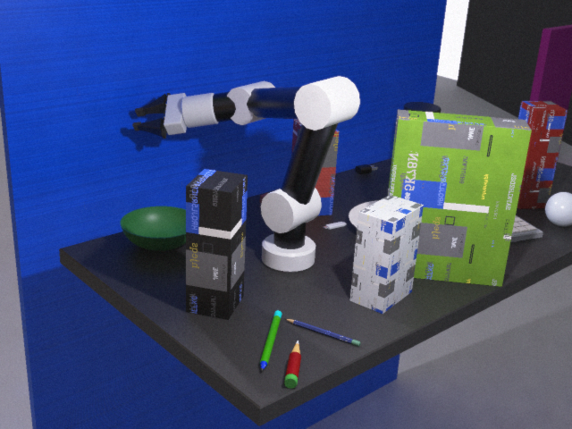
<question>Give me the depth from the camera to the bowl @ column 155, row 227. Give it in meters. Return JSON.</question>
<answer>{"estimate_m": 1.36}</answer>
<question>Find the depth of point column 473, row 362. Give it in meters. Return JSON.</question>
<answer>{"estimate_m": 2.58}</answer>
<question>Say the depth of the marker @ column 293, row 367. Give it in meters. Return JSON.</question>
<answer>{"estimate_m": 0.97}</answer>
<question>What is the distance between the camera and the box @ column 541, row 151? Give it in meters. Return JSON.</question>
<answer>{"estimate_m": 1.51}</answer>
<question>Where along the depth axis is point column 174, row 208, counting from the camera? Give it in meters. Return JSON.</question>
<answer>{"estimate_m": 1.36}</answer>
